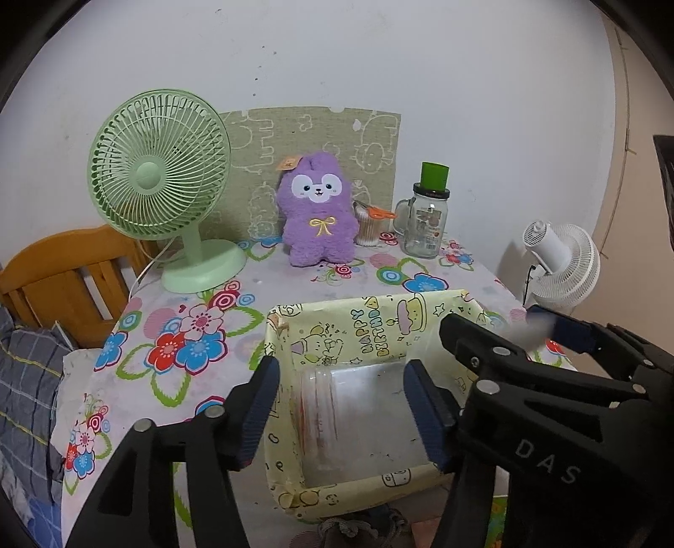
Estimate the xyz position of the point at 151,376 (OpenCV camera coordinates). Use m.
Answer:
(-0.232, 0.101, 0.247)

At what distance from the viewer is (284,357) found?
8.33 inches

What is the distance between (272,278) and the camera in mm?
428

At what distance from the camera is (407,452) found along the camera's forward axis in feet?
0.654

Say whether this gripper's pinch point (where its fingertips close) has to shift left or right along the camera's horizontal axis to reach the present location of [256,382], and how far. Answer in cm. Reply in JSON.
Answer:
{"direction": "left", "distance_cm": 3.3}

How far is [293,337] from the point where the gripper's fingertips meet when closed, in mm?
107

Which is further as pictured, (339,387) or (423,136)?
(423,136)

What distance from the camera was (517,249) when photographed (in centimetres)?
74.2

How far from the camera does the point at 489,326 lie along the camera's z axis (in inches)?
8.06

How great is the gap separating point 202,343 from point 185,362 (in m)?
0.037

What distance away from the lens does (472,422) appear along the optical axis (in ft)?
0.201

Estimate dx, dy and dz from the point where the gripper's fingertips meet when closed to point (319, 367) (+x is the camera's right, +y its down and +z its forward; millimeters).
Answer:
(-20, 39, 125)

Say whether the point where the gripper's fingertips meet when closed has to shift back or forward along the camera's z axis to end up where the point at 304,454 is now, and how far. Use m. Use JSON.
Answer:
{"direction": "forward", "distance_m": 0.059}

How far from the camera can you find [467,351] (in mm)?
97

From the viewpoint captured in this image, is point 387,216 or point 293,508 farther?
point 387,216

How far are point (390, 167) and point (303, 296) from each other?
0.355 m

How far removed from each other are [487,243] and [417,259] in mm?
377

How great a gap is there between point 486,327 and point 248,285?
1.147 ft

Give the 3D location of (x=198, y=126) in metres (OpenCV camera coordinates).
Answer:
(-0.173, -0.205, 0.232)

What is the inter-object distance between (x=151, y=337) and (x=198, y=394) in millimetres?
138

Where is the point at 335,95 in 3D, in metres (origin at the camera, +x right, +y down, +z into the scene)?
(-0.009, -0.395, 0.404)

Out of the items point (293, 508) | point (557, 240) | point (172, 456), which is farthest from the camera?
point (557, 240)

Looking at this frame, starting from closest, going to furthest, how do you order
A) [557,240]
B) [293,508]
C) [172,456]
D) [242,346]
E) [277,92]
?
[172,456] < [293,508] < [242,346] < [277,92] < [557,240]

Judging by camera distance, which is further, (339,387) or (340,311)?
(339,387)

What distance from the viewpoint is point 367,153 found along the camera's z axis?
0.492 metres

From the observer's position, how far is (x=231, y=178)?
0.462m

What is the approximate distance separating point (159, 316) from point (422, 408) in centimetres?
39.6
